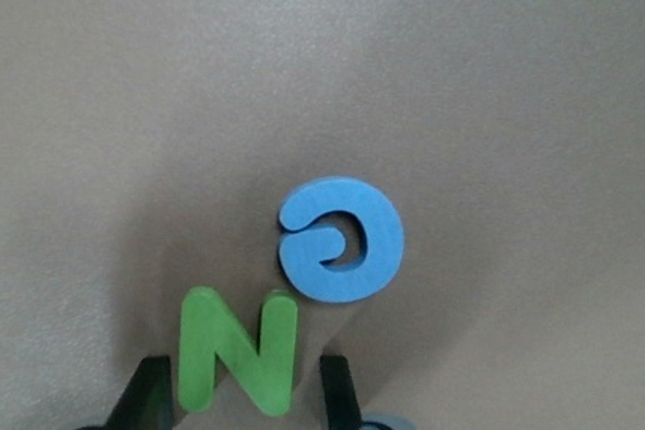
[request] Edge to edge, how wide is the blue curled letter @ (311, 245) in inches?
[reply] Looks like 1.2 inches.
